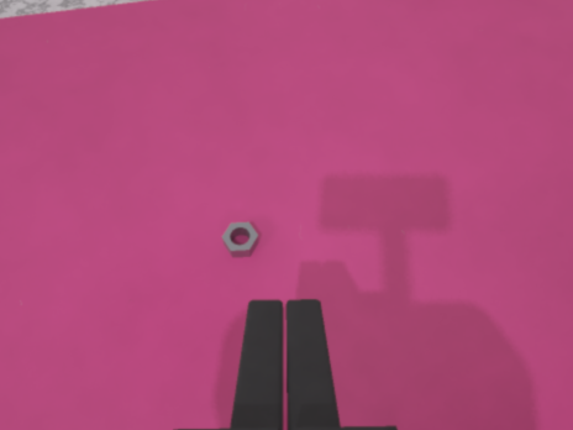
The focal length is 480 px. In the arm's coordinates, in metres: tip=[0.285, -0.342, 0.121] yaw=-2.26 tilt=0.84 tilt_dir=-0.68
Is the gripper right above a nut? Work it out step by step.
Nut: at (237, 231)
Where the gripper would land if lowered vertically: (286, 385)
Gap right in the image ~ -0.031 m
Gap up in the image ~ 0.091 m
Image right, in the arm's axes = (cos(yaw), sin(yaw)) = (cos(-2.26), sin(-2.26)) = (-0.636, -0.772)
Image up, in the arm's axes = (-sin(yaw), cos(yaw)) = (0.772, -0.636)
Move = gap right * image right + gap up * image up = -0.031 * (-0.636, -0.772) + 0.091 * (0.772, -0.636) = (0.090, -0.034) m
Goal = tip + move = (0.285, -0.342) + (0.090, -0.034) = (0.375, -0.376) m
Length of the move = sqrt(0.090**2 + (-0.034)**2) = 0.096 m
Lined up (within 0.02 m)? 0.096 >= 0.02, so no
